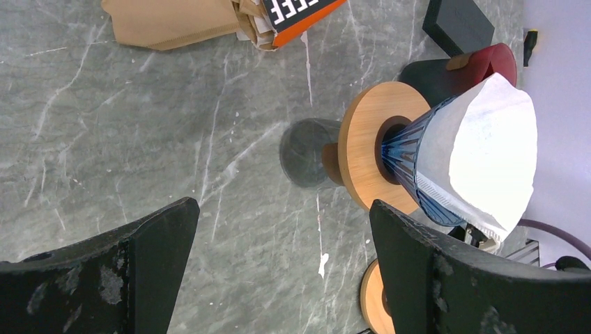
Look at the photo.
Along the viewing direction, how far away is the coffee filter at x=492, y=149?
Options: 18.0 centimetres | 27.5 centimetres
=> 18.0 centimetres
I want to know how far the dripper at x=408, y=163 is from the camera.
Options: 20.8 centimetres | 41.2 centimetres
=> 20.8 centimetres
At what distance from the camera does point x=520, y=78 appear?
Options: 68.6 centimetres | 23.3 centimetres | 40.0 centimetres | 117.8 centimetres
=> 68.6 centimetres
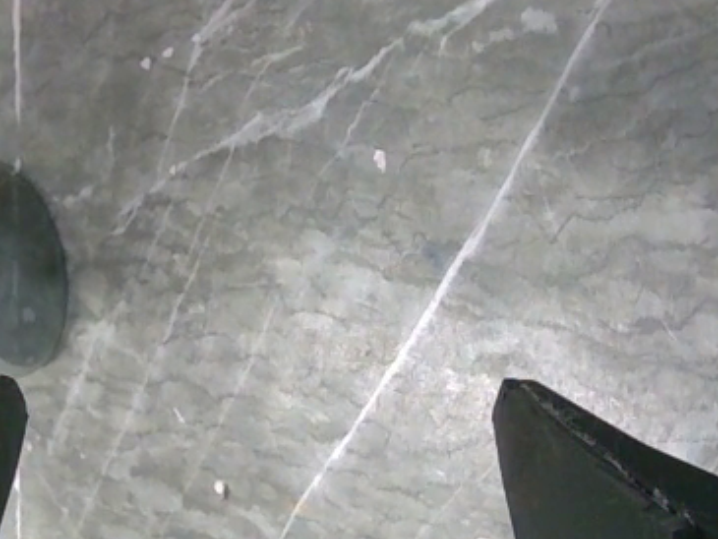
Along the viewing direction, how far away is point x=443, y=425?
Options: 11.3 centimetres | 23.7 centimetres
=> 23.7 centimetres
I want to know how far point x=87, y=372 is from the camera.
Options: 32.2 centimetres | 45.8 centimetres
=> 32.2 centimetres
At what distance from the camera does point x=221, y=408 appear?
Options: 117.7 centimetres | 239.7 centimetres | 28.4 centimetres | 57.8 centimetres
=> 28.4 centimetres
